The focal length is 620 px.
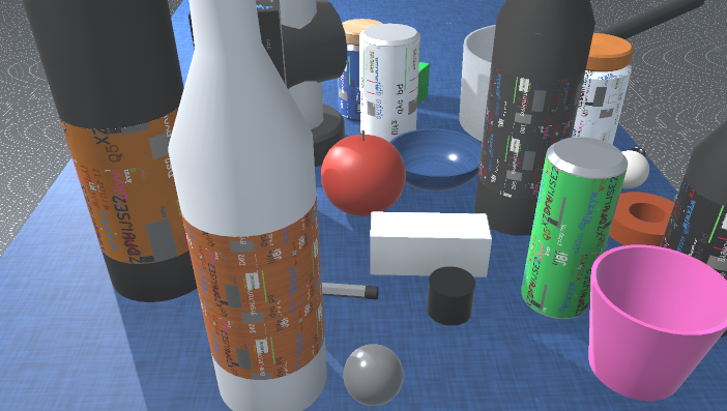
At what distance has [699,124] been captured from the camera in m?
2.530

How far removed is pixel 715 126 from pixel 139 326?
2620 mm

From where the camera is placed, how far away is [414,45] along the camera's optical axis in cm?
66.0

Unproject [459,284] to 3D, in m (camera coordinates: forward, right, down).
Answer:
(0.466, 0.072, 0.060)

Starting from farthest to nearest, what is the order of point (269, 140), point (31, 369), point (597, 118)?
point (597, 118) → point (31, 369) → point (269, 140)

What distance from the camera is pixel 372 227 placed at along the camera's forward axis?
0.508m

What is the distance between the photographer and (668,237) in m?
0.453

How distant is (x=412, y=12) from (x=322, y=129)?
55.8 centimetres

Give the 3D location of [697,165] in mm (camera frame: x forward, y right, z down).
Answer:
(414, 222, -27)

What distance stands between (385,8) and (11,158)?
182.3cm

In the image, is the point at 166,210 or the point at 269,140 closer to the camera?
the point at 269,140

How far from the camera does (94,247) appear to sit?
1.826 ft

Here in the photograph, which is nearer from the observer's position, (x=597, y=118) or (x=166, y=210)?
(x=166, y=210)

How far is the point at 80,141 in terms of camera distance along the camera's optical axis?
0.420 meters

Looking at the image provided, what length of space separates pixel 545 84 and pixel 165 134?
290mm

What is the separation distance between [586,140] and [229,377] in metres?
0.291

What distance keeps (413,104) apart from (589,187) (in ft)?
1.066

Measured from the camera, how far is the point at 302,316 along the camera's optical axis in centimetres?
36.5

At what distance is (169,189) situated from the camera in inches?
17.77

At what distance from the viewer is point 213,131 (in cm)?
29.4

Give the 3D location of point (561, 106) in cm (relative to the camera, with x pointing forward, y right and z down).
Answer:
(49.9, 15.9, -8.0)

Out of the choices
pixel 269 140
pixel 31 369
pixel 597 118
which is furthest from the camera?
pixel 597 118
